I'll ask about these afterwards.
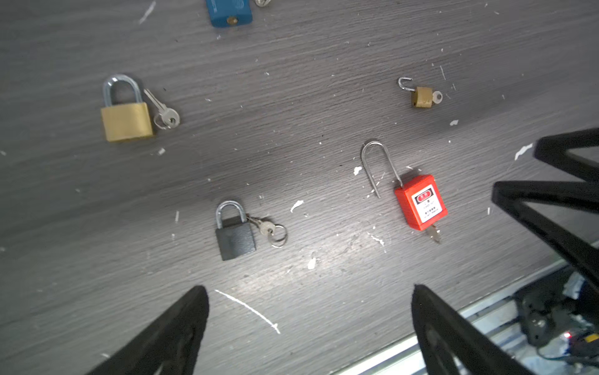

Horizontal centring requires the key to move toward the right.
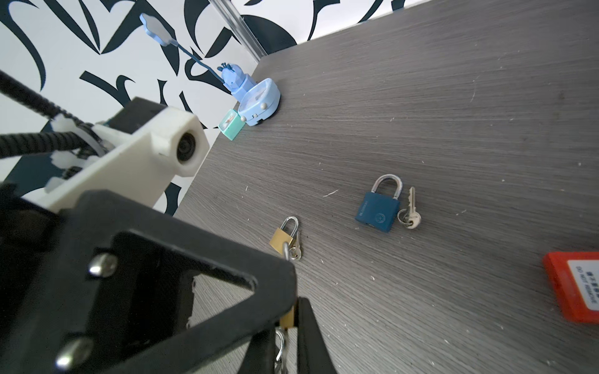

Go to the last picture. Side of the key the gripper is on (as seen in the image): left
